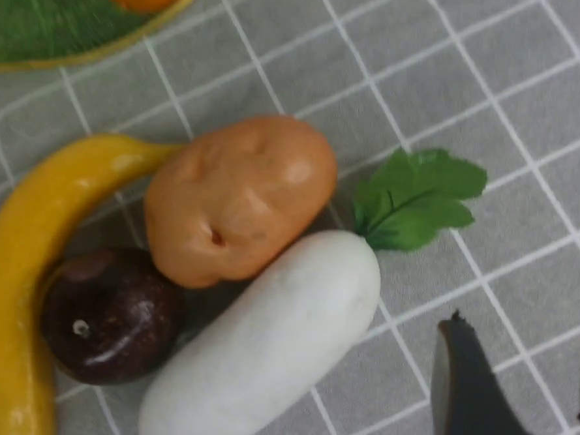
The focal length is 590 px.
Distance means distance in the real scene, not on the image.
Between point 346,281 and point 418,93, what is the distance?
4.60 inches

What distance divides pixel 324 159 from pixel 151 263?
9.1 centimetres

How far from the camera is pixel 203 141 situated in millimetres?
259

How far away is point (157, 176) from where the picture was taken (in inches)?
10.29

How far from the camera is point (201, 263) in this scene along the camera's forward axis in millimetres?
250

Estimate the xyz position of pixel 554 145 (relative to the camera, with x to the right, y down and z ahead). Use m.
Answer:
(0.128, -0.035, 0.287)

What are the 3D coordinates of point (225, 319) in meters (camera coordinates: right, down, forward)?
(-0.027, 0.043, 0.249)

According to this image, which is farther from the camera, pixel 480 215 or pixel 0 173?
pixel 0 173

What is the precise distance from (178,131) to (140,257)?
0.081 metres

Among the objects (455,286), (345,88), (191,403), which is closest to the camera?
(191,403)

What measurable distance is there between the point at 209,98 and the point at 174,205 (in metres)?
0.090

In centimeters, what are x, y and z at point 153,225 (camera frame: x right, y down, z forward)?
(-5.9, 0.4, 25.9)

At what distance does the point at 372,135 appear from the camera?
0.987 feet

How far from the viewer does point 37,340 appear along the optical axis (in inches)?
11.12

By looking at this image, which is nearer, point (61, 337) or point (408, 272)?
point (61, 337)

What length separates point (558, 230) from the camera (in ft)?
0.916

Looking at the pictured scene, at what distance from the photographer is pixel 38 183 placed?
0.932 ft

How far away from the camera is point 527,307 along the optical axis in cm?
27.5

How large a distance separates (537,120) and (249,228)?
6.09 inches

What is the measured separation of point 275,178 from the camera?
0.244 metres

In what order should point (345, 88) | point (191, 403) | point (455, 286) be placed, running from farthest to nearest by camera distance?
1. point (345, 88)
2. point (455, 286)
3. point (191, 403)

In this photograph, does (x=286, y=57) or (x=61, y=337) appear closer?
(x=61, y=337)

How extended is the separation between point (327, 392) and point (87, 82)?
0.691 ft
